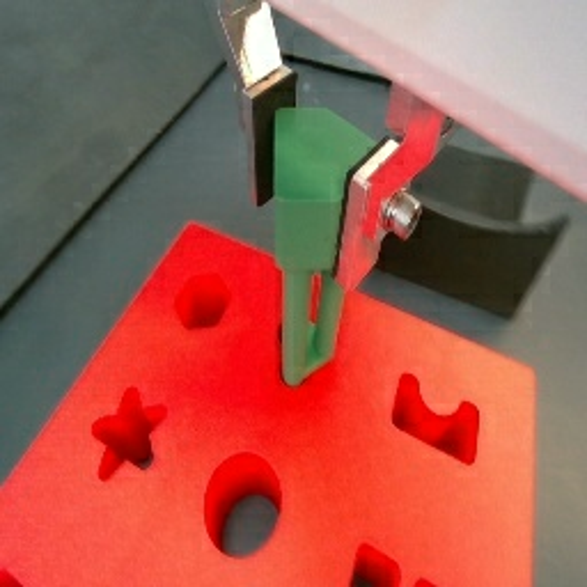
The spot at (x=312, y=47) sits 49 cm from the camera.
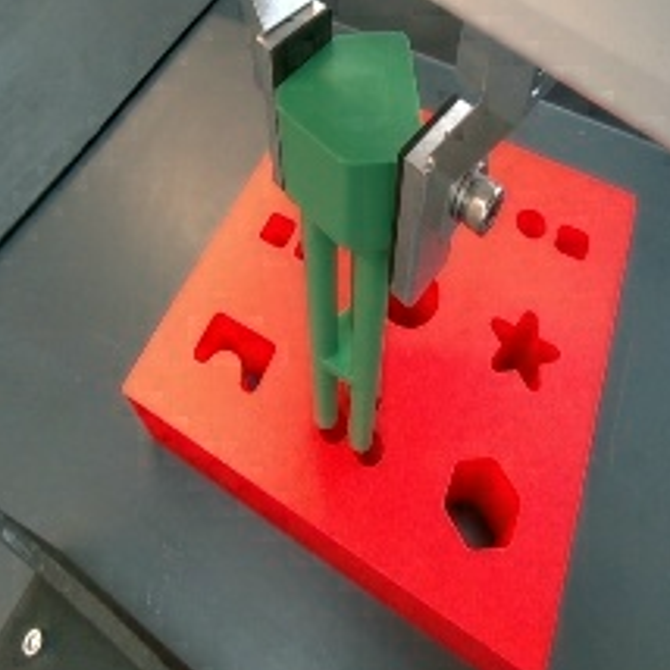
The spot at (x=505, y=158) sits 32 cm from the camera.
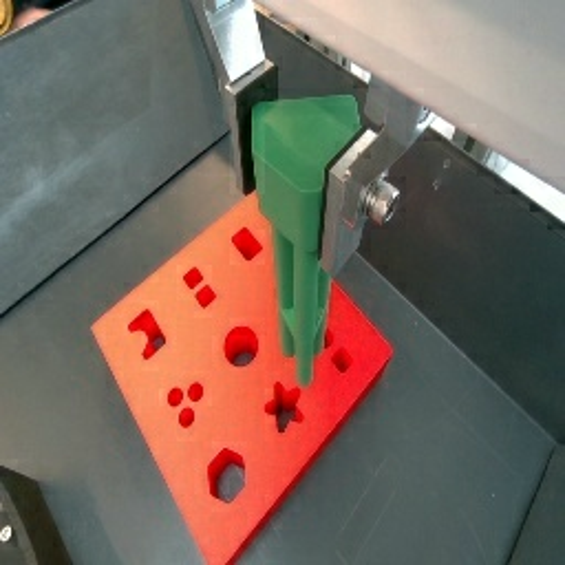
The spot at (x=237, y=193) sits 52 cm from the camera.
